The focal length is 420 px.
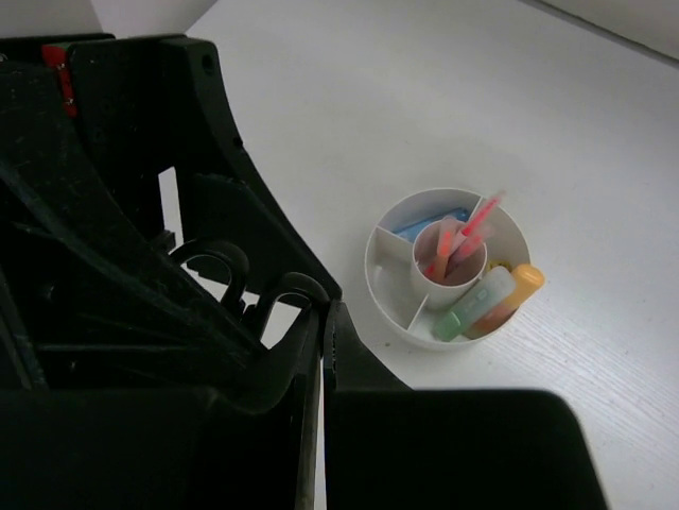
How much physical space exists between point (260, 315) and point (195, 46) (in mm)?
100

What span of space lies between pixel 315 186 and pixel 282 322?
17.2 centimetres

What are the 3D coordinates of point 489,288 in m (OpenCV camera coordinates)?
(0.118, 0.024, 0.335)

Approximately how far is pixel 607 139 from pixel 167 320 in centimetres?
54.7

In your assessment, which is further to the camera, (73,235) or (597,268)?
(597,268)

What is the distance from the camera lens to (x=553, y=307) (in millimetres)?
442

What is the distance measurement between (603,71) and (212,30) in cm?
54.9

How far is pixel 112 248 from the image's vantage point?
0.11 meters

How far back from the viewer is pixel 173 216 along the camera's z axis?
1.729 feet

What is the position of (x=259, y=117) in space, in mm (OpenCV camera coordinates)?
(-112, -190, 568)

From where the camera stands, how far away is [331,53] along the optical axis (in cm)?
58.8

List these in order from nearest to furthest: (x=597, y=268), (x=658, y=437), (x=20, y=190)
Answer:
1. (x=20, y=190)
2. (x=658, y=437)
3. (x=597, y=268)

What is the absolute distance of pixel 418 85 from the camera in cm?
55.3

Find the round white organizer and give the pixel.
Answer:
[384,303]

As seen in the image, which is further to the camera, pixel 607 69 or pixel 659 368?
pixel 607 69

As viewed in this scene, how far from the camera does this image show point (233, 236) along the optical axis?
0.598ft

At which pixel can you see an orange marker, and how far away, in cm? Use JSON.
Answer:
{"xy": [525, 282], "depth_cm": 31.9}

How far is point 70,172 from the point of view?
10.4cm

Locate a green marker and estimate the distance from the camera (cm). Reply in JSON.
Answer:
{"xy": [467, 303], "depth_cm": 36.2}

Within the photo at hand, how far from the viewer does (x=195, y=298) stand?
0.12m
